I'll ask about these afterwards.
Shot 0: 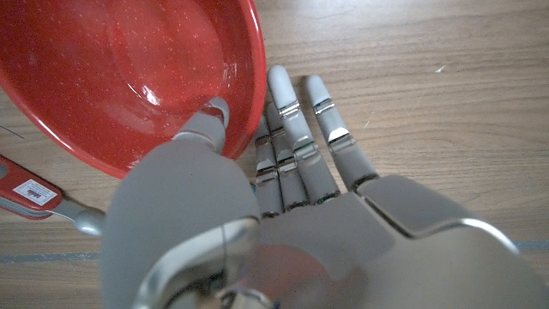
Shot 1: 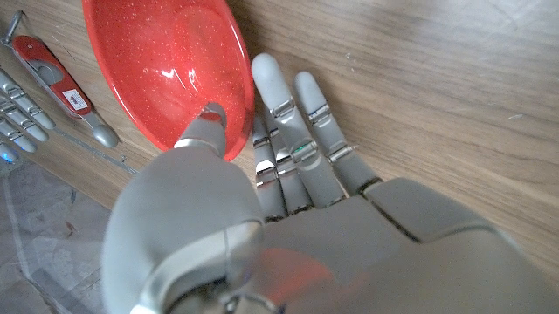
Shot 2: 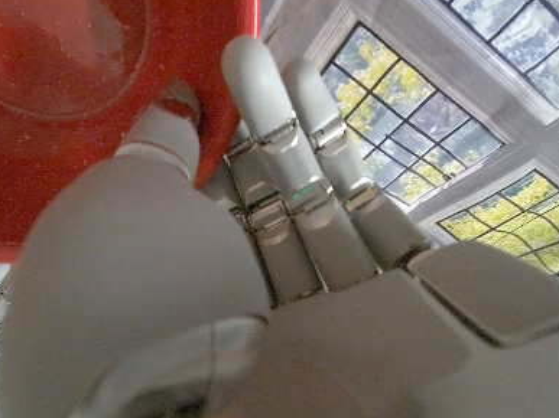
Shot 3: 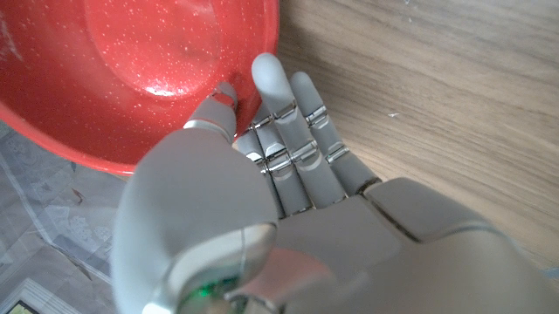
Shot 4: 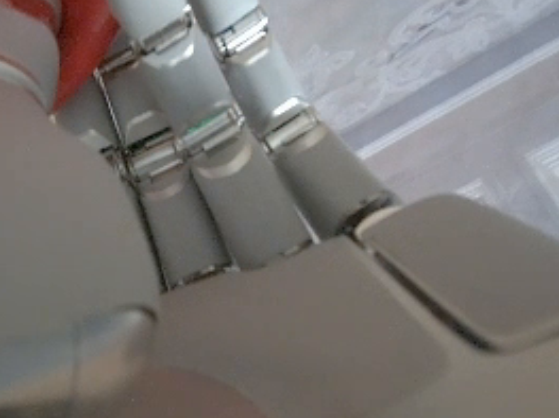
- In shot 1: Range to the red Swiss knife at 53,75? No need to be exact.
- It's roughly 11 inches from the lens.
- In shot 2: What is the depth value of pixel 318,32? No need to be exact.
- I'd say 16 inches.
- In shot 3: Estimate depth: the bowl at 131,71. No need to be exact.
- Roughly 6 inches from the viewpoint.
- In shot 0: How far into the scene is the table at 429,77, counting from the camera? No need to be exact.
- Depth: 6 inches.
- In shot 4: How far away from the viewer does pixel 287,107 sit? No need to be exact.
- Looks like 5 inches.
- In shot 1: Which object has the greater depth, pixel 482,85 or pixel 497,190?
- Pixel 497,190, it's more distant.
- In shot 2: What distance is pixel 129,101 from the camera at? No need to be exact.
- It's about 7 inches away.
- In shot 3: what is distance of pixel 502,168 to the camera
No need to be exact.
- Roughly 6 inches from the viewpoint.
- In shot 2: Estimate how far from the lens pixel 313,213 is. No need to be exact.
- About 4 inches.
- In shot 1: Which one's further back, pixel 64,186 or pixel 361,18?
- Pixel 64,186 lies farther out.
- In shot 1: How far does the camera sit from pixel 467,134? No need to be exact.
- 6 inches, roughly.
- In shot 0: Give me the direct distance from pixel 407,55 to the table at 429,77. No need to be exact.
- Approximately 1 inch.
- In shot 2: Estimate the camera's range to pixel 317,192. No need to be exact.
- Looks like 4 inches.
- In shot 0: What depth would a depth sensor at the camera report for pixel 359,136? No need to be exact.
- It's 7 inches away.
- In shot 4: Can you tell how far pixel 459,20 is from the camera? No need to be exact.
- Its depth is about 18 inches.
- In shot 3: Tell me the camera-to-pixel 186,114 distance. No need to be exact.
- The depth is 6 inches.
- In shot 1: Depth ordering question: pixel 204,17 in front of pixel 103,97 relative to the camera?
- yes
